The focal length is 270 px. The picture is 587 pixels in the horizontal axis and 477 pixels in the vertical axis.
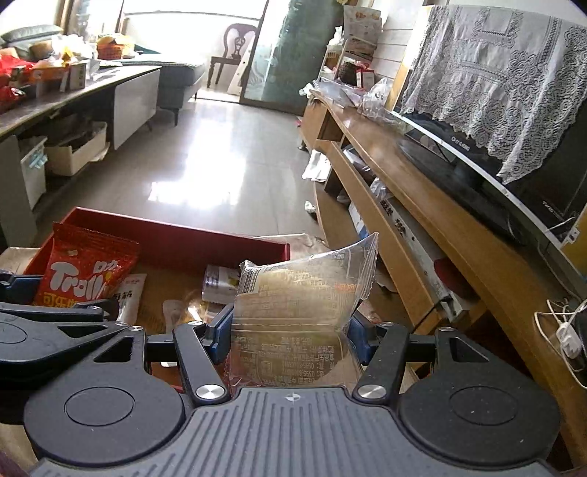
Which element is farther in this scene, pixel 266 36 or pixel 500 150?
pixel 266 36

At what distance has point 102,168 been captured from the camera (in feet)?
2.964

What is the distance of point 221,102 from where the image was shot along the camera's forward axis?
6.945 feet

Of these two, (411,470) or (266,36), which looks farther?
(266,36)

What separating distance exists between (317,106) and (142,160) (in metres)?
0.867

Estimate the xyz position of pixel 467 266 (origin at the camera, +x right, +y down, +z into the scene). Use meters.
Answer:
(0.223, 0.024, 0.302)

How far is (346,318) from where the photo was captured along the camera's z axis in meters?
0.112

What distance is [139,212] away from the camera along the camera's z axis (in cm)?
77.5

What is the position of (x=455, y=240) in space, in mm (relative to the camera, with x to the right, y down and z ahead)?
(231, -12, 344)

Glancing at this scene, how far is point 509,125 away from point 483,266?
0.356m

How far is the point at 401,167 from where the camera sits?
0.552m

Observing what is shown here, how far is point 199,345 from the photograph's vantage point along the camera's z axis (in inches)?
3.17

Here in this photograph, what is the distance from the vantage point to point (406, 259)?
0.412m

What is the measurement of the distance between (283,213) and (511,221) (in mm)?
729

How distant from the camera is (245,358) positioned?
0.115 m

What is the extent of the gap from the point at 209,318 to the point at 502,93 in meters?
0.699

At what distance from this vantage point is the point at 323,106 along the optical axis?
3.760 ft

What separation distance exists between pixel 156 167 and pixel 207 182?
0.248m

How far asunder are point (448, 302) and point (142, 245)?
41.6cm

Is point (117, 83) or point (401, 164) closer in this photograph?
point (401, 164)

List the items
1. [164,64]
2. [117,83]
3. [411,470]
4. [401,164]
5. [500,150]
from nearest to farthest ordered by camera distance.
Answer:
[411,470]
[500,150]
[401,164]
[117,83]
[164,64]

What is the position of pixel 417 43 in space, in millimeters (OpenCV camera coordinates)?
(424, -703, 672)

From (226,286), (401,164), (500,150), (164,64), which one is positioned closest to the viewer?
(226,286)
